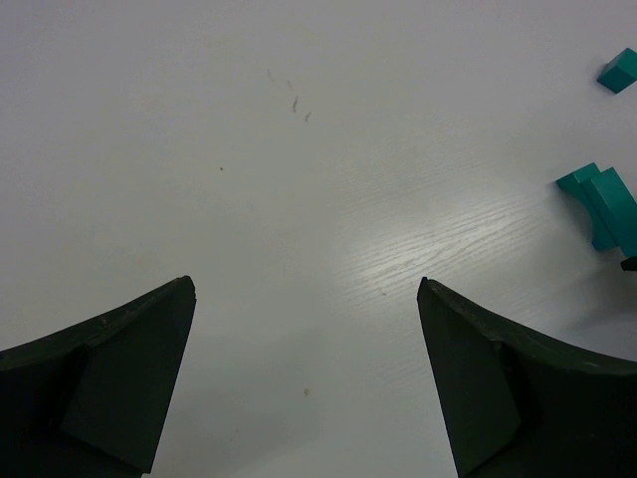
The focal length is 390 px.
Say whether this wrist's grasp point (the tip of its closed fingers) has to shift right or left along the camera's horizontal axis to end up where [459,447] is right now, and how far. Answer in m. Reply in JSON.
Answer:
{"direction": "right", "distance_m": 0.045}

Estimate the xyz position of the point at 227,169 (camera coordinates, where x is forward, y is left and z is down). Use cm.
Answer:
(35.9, 8.7, -6.4)

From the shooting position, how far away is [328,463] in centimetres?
31.6

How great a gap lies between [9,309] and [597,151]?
1.826ft

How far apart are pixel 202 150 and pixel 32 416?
321 millimetres

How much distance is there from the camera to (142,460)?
4.22 inches

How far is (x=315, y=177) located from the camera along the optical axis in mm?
361

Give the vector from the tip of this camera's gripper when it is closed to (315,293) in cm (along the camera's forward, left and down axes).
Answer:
(19.2, 0.0, 2.8)

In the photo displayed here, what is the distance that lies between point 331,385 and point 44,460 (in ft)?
0.901

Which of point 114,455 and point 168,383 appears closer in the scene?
point 114,455

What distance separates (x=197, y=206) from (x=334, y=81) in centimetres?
17.9

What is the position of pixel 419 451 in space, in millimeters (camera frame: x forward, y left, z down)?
(321, -81, 176)

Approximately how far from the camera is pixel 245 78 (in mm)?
376

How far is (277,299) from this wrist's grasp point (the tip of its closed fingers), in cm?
19.5

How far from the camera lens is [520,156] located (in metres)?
0.373

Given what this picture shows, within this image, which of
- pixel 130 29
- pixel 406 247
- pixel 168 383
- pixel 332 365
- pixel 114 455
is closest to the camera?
pixel 114 455

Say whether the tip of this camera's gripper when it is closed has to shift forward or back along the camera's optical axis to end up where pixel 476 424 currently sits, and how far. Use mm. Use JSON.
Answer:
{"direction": "back", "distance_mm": 53}

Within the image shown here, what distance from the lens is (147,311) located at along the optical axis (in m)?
0.110

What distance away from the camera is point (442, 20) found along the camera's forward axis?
39.7cm

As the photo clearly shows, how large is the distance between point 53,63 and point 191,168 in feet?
0.572

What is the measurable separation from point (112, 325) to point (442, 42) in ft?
1.340

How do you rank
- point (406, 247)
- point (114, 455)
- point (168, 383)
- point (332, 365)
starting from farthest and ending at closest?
point (406, 247) > point (332, 365) > point (168, 383) > point (114, 455)

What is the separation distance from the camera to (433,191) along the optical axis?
0.363 metres

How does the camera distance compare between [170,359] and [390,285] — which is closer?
[170,359]

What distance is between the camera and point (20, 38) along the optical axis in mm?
375

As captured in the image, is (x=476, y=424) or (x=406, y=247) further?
(x=406, y=247)

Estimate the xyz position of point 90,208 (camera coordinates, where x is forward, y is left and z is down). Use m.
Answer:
(0.347, 0.208, -0.028)
